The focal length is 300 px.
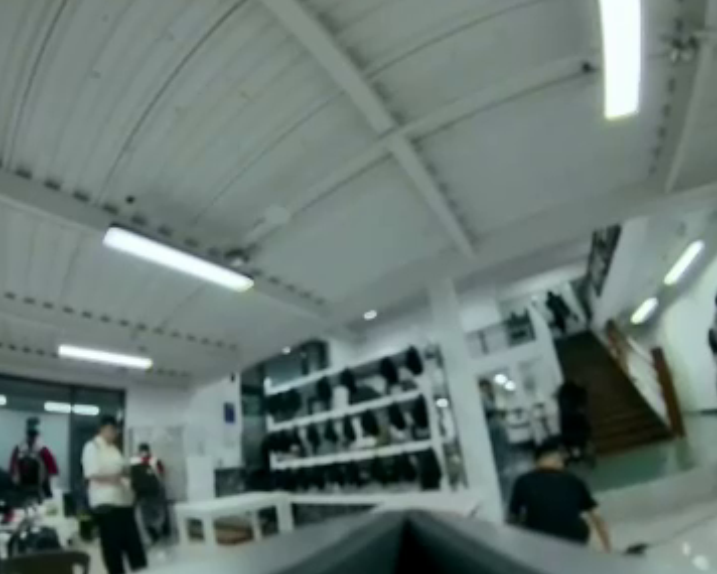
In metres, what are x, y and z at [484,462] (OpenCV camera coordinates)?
(1.083, 1.495, 2.175)

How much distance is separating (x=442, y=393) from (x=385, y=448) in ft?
2.678

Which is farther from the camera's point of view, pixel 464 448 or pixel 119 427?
pixel 119 427

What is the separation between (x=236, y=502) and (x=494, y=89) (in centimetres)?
337.3

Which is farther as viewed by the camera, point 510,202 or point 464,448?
point 510,202

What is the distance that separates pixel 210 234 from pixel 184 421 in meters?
4.214

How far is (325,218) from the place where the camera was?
259.3 centimetres

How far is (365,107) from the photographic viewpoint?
1.579 meters

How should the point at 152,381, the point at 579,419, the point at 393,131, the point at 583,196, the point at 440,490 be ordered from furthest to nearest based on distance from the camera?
the point at 152,381
the point at 579,419
the point at 583,196
the point at 440,490
the point at 393,131

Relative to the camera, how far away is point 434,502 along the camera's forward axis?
56.81 inches

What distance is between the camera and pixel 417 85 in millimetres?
1688

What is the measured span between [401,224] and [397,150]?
0.988m

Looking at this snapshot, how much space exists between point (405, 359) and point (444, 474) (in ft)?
3.143

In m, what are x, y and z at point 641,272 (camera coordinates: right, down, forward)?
(4.281, -0.459, 3.580)

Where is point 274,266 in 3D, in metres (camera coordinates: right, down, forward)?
(-0.824, -0.210, 3.043)

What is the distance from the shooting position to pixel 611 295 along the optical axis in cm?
439.4

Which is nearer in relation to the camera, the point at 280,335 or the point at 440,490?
the point at 440,490

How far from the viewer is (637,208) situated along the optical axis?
2.200m

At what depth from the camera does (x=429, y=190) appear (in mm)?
2148

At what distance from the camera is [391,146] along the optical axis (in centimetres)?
179.8

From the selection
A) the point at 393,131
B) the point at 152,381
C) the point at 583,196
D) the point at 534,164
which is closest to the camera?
the point at 393,131

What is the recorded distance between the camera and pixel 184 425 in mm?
4839

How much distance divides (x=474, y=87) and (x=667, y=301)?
646.1 cm
